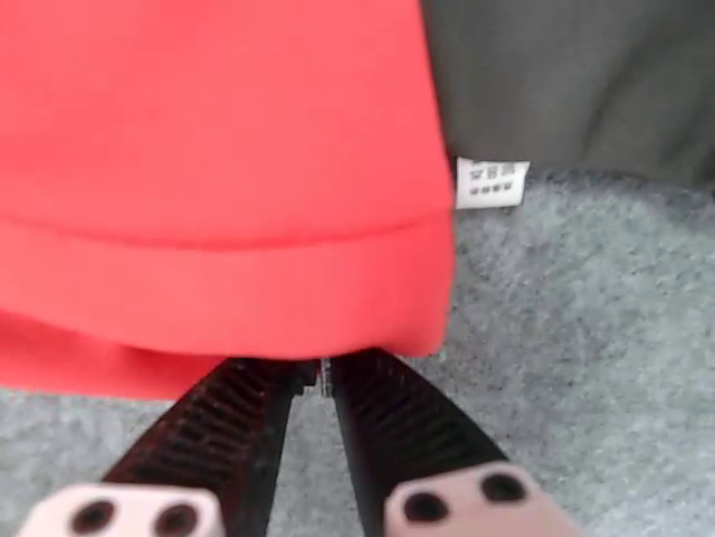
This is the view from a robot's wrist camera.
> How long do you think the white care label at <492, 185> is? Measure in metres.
0.015 m
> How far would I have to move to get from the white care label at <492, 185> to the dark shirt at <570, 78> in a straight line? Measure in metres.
0.026 m
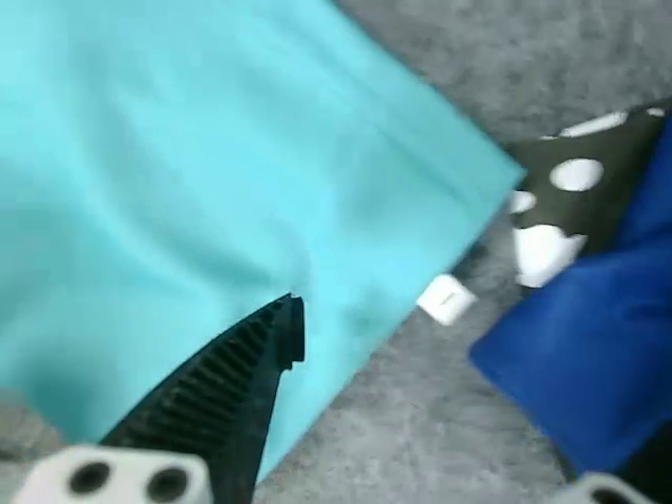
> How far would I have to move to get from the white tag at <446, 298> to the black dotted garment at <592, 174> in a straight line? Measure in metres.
0.062 m
